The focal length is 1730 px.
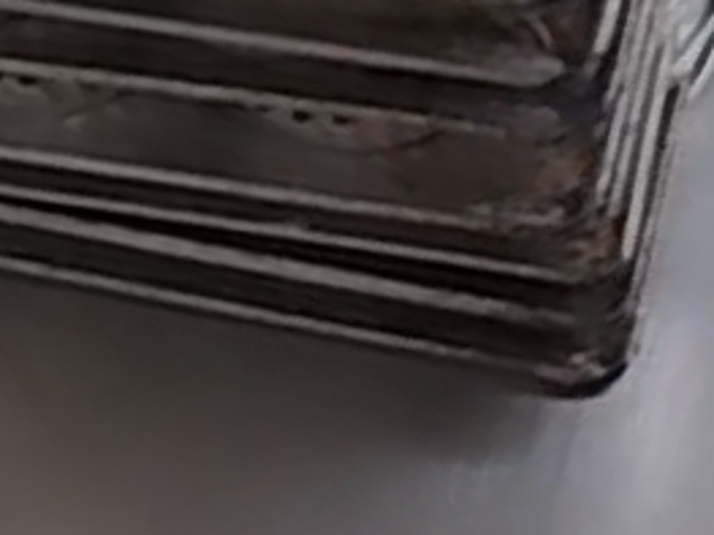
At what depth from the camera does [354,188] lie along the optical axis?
49.6 cm

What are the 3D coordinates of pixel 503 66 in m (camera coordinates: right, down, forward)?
(0.037, -0.051, 0.432)

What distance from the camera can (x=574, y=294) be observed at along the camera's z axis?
52.0cm

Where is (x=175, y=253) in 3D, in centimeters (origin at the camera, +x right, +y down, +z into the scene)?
(-6.0, -0.5, 58.1)

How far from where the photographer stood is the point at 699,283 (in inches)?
23.36

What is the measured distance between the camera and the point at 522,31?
439mm

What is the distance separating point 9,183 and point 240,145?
3.68 inches

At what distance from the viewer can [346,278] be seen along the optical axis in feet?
1.853

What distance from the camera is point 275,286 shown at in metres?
0.581

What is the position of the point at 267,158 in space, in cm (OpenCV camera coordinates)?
(-2.7, -3.3, 51.9)

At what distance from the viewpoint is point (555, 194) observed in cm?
48.1

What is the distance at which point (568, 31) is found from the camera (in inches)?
17.25

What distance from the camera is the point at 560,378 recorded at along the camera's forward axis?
559 millimetres
